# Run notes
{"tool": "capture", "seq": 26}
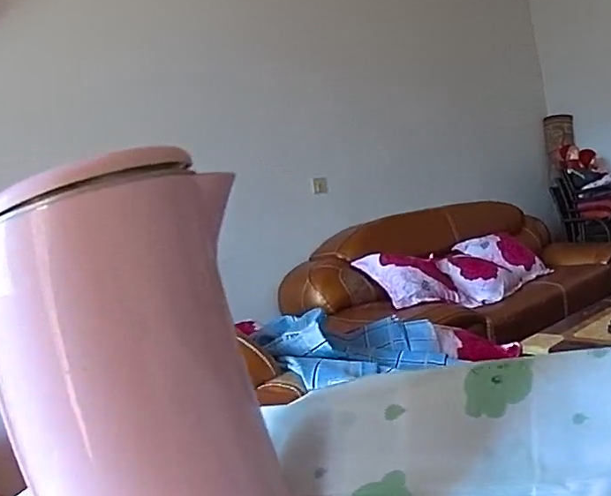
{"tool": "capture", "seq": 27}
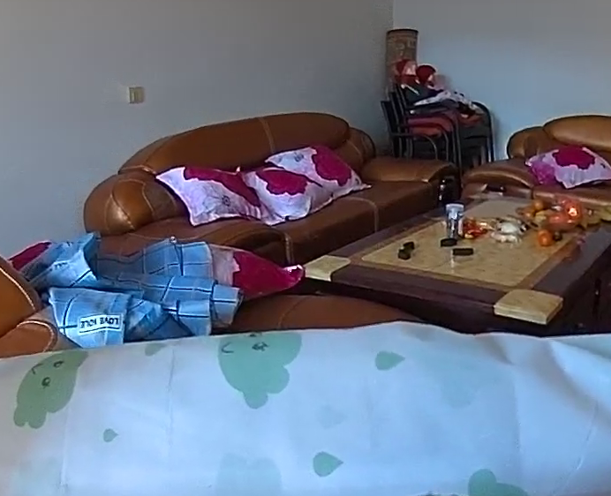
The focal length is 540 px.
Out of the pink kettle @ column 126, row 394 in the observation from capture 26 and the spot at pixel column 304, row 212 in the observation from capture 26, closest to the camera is the pink kettle @ column 126, row 394 in the observation from capture 26.
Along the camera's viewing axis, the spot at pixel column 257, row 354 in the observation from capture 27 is 0.9 ft out.
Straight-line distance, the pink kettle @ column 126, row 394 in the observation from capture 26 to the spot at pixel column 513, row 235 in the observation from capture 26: 11.6 ft.
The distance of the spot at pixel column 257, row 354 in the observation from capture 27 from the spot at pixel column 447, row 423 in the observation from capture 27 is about 0.3 ft.
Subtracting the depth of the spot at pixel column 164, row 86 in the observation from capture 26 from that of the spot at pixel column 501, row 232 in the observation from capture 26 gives 2.5 ft.
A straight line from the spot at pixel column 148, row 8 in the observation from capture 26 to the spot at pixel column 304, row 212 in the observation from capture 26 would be 4.6 ft long.
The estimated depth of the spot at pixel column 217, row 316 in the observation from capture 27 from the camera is 4.1 ft.
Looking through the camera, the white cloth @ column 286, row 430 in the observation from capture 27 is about 0.8 ft away.
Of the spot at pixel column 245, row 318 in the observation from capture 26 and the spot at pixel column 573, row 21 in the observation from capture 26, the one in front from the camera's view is the spot at pixel column 245, row 318 in the observation from capture 26.
